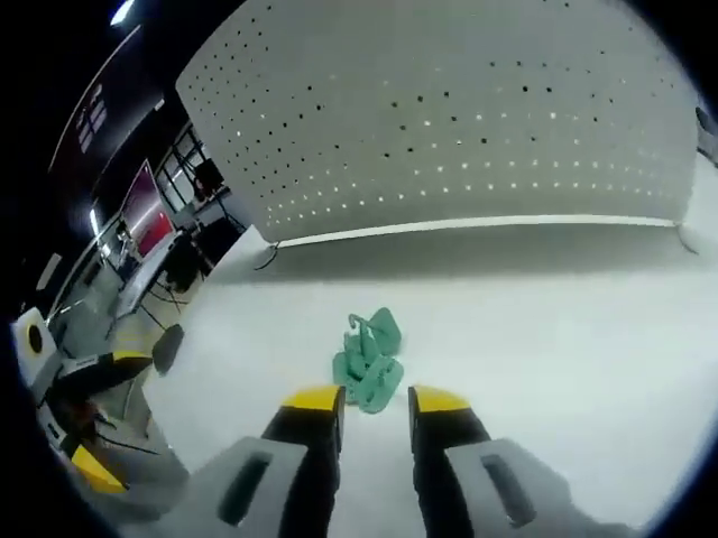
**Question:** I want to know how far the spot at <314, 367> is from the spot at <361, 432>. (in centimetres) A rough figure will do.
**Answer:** Around 8 cm.

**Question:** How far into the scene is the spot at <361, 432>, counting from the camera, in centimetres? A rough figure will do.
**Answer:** Around 14 cm.

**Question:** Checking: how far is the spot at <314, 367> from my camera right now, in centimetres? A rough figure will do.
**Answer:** Around 20 cm.

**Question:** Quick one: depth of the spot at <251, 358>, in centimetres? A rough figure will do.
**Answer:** Around 23 cm.

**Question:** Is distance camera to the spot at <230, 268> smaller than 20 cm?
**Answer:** No.

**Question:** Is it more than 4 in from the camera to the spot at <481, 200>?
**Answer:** Yes.

